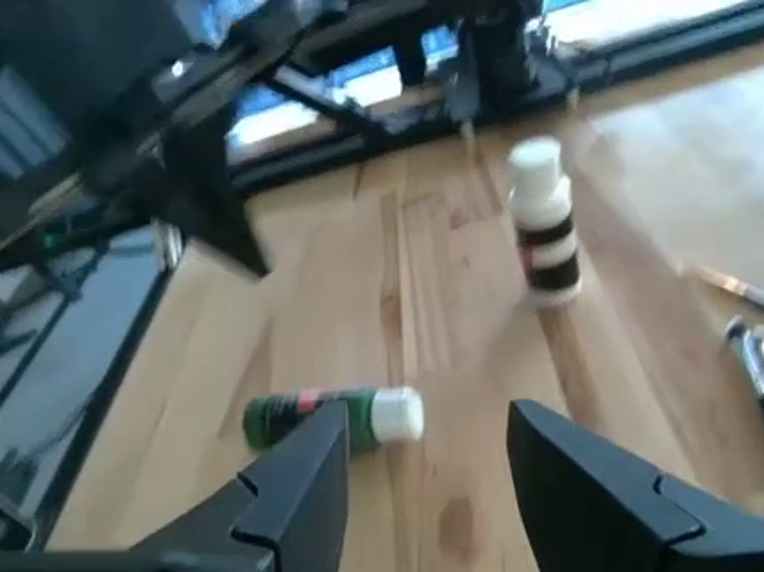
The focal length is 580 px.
Query: Please report the distance between the lens and the white cap at (398, 403). Answer in centimetres.
Result: 30.6 cm
Query: How wide should I open the fingers to get around the white cap at (398, 403), in centimetres?
Result: 2.7 cm
